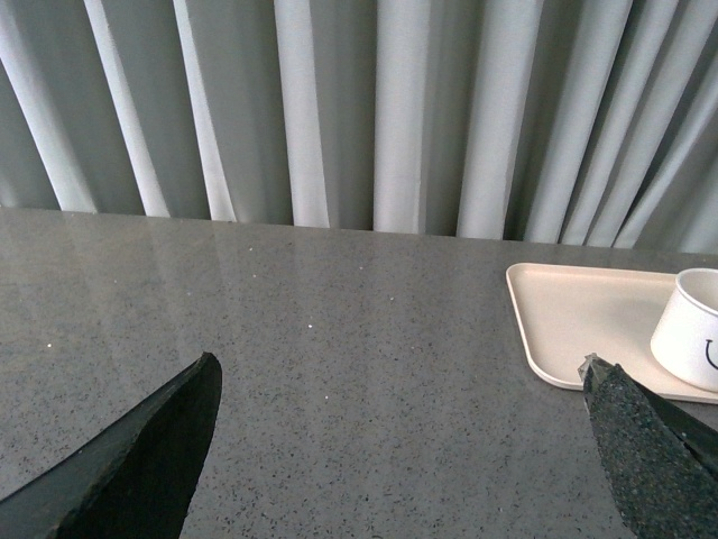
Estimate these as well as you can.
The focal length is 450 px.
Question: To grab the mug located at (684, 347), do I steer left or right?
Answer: Right.

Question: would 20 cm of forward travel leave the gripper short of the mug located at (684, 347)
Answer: Yes.

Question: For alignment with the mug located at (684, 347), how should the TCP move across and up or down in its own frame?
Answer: Right 28.8 cm, down 18.8 cm.

